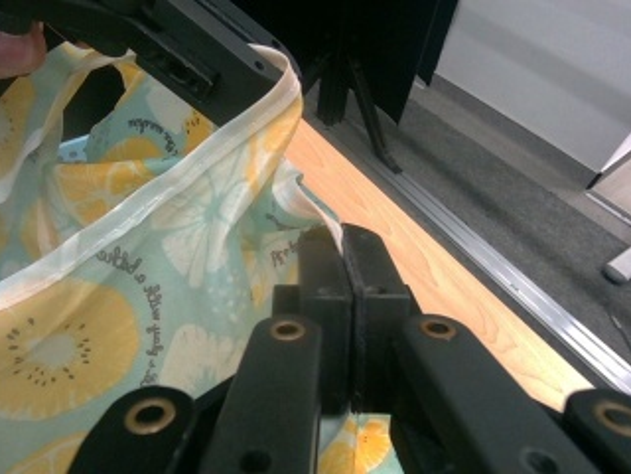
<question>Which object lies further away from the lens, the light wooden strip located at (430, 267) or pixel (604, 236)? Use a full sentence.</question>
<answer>Between the light wooden strip located at (430, 267) and pixel (604, 236), the more distant from the lens is pixel (604, 236).</answer>
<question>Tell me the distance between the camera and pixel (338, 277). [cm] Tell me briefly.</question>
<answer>Pixel (338, 277) appears at a camera distance of 8.6 cm.</answer>
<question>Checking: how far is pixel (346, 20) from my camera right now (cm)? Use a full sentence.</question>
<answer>Seen from the camera, pixel (346, 20) lies at a depth of 142.3 cm.</answer>
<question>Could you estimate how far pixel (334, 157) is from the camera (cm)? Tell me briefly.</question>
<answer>Pixel (334, 157) lies at roughly 61.7 cm from the camera.</answer>
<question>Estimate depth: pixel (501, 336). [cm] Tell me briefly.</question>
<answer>The depth of pixel (501, 336) is 45.9 cm.</answer>
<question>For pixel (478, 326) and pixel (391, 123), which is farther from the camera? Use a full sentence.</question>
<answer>Given pixel (478, 326) and pixel (391, 123), the farther one from the lens is pixel (391, 123).</answer>
